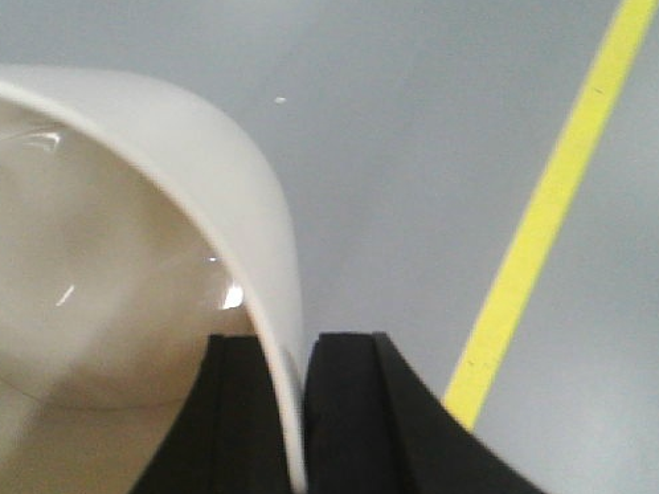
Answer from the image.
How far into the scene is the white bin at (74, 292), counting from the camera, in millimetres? 193 millimetres
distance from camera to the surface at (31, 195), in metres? 0.176 metres
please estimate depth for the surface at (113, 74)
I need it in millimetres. 140 millimetres
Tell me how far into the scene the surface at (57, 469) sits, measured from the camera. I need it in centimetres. 17.5 centimetres
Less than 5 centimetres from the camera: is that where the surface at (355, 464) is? no
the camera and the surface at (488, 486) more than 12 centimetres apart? no
